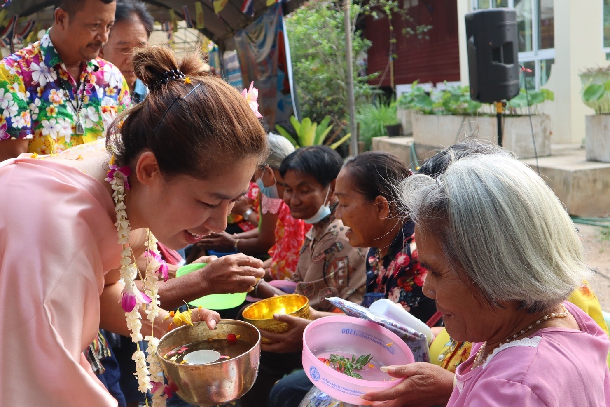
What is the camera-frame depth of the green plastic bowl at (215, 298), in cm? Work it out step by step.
Edges: (179, 267), (234, 307)
True size parallel to the image plane ≈ 31.8 cm
Apparent size = √((234 − 179)² + (307 − 267)²) = 68 px
Focal length ≈ 610 px
Distance from the camera = focal length × true size / apparent size = 610 × 31.8 / 68 = 285.3 cm
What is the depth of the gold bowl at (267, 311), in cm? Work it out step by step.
Edges: (242, 317), (308, 301)
True size parallel to the image plane ≈ 35.3 cm
Apparent size = √((308 − 242)² + (317 − 301)²) = 68 px
Distance from the camera = focal length × true size / apparent size = 610 × 35.3 / 68 = 316.7 cm
